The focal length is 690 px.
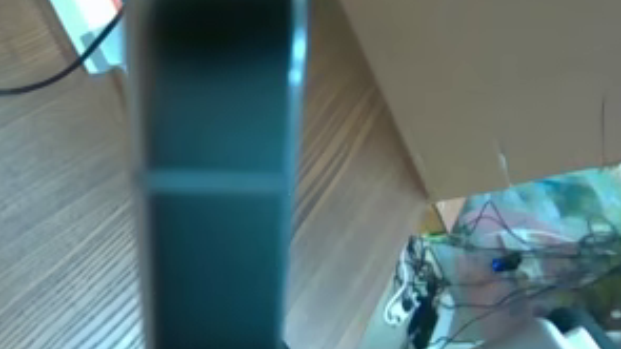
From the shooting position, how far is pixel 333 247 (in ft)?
2.357

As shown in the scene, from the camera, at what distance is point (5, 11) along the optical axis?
0.439m

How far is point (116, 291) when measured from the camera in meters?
0.476

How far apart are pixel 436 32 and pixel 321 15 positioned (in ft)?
0.446

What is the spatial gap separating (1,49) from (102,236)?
0.147 meters

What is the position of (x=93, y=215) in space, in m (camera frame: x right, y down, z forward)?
(-0.154, 0.029, 0.472)

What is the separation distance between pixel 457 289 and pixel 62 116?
2288 mm

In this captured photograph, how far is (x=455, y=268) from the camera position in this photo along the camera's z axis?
2.564m

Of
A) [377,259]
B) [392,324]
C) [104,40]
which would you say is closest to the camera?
[104,40]

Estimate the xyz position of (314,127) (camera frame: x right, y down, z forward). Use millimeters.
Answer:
(2, -51, 732)

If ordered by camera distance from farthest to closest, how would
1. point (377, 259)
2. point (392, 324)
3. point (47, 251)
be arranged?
point (392, 324) → point (377, 259) → point (47, 251)

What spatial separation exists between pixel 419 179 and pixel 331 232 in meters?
0.238

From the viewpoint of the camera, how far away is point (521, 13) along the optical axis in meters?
0.765

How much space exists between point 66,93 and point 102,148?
0.048 m

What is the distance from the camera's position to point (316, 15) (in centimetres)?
78.4

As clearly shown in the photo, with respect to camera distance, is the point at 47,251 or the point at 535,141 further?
the point at 535,141

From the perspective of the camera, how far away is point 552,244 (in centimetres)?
237.1

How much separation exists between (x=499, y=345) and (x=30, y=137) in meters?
0.385

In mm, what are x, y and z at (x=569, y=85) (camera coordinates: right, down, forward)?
(281, -100, 785)

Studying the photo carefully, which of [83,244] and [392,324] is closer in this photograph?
[83,244]

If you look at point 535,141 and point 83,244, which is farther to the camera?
point 535,141

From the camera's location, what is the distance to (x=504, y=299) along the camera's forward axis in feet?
8.260

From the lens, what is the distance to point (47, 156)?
44.8 cm
